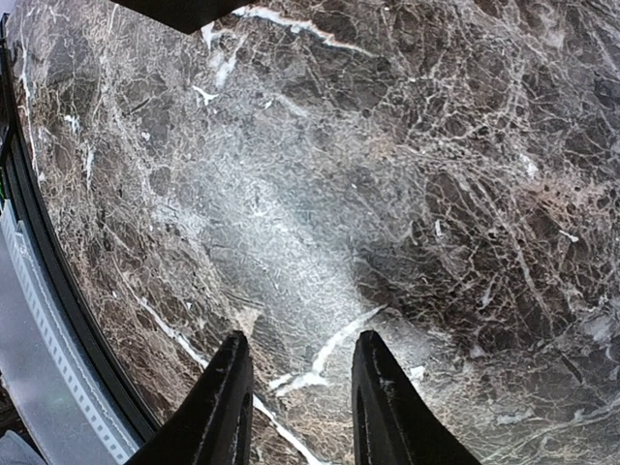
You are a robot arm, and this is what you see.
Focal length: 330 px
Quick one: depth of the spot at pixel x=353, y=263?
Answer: The spot at pixel x=353, y=263 sits about 0.126 m away.
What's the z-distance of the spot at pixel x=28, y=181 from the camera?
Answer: Close to 0.248 m.
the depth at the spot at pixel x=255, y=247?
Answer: Looks like 0.143 m.
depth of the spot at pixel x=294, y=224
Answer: I'd estimate 0.134 m.
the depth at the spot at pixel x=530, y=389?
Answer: About 0.100 m.
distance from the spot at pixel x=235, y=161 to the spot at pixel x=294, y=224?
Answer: That's roughly 0.039 m.
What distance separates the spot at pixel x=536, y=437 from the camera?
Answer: 0.098 m from the camera.
